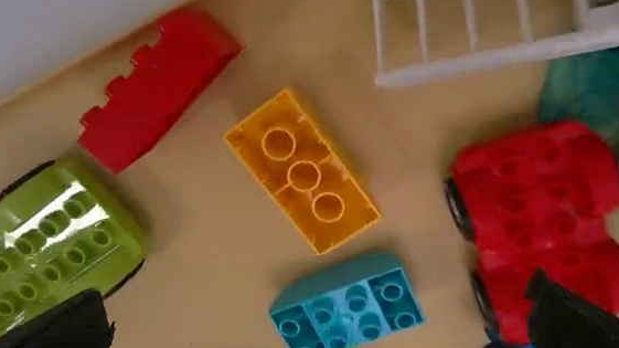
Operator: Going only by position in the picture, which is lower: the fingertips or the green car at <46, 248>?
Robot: The fingertips
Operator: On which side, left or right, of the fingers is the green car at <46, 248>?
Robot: Left
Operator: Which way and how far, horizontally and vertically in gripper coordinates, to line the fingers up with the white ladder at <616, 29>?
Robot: 8.8 cm right and 5.0 cm up
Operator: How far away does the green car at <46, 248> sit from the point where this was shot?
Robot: 18.6 cm
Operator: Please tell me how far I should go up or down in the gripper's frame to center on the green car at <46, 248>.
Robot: 4.6 cm down
